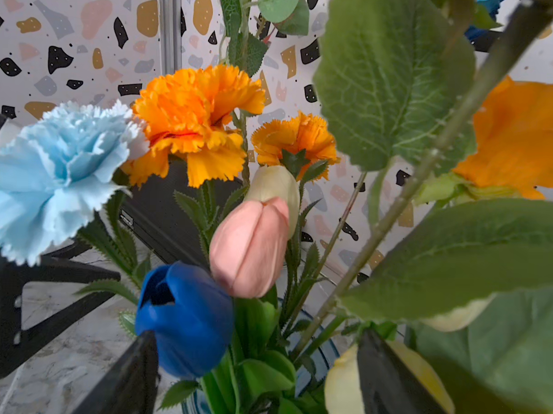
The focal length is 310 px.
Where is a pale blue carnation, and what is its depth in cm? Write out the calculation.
Pixel: (32, 191)
Edge pixels: (11, 142), (78, 229)
Size in pixels = sqrt((78 - 11)^2 + (229 - 142)^2) = 110 px
True size: about 3.5 cm
Depth = focal length * true size / size in pixels = 310 * 3.5 / 110 = 9.9 cm
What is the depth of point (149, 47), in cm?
63.2
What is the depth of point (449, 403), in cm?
10.8
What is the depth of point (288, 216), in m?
0.154
